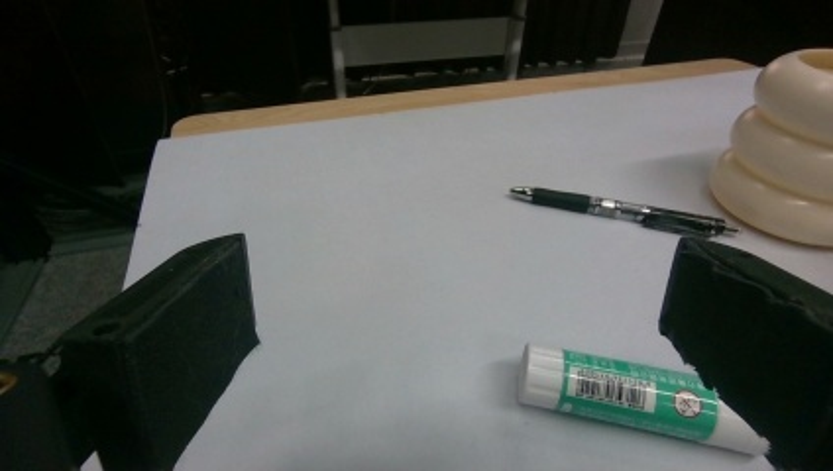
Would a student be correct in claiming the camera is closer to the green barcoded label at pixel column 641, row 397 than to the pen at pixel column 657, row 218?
Yes.
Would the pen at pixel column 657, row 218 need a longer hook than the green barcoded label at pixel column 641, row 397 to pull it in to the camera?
Yes.
